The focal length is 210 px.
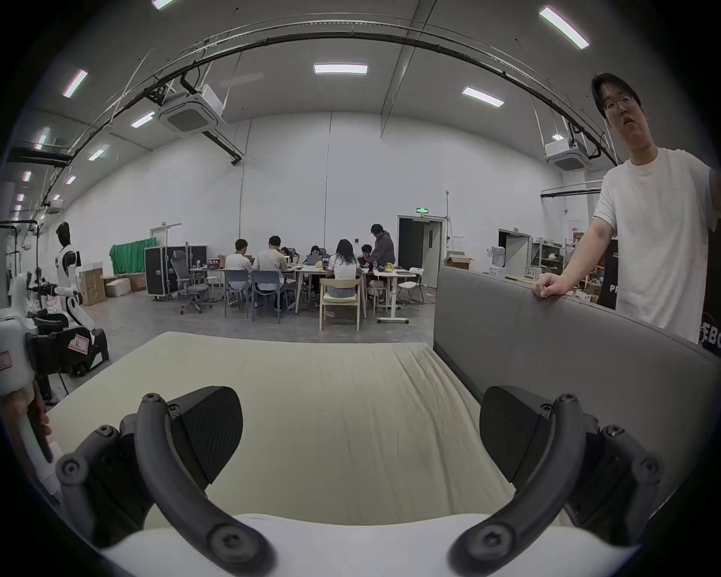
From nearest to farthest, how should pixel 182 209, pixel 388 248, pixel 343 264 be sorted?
1. pixel 343 264
2. pixel 388 248
3. pixel 182 209

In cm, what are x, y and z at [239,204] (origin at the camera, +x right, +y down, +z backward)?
(-359.8, -253.9, -543.0)

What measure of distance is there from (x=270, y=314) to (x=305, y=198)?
12.083 feet

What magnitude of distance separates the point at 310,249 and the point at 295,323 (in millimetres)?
3213

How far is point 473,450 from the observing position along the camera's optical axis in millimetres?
497

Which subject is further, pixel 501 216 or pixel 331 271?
pixel 501 216

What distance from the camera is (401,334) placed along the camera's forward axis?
2.86 metres

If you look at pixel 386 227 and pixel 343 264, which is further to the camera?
pixel 386 227

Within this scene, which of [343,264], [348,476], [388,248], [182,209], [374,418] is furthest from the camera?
[182,209]

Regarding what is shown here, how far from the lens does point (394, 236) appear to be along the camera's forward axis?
5972mm

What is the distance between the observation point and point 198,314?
3171 millimetres

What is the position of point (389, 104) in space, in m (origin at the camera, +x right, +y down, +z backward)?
(0.789, -4.893, -4.244)

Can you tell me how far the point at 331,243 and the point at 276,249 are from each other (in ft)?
9.05

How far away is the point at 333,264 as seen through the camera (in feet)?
9.55

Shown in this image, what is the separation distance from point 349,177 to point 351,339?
4813 mm

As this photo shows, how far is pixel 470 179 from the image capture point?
228.45 inches

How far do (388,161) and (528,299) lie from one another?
6.31m

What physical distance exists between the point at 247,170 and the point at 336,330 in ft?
18.64

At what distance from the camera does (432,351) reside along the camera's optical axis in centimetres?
123.5

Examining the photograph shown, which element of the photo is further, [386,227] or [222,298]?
[386,227]

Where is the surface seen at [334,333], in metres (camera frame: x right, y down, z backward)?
(-0.346, 0.598, -2.816)

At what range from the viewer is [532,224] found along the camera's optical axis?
6.29m

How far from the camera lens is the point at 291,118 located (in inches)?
198.74
